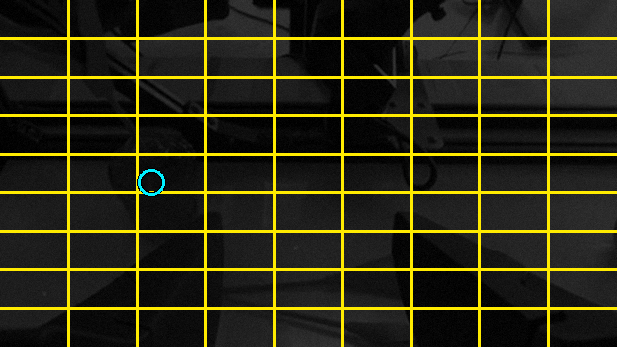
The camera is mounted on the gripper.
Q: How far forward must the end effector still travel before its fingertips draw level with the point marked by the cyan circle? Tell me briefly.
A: 240 mm ahead.
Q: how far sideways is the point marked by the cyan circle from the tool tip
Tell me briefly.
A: About 106 mm left, I think.
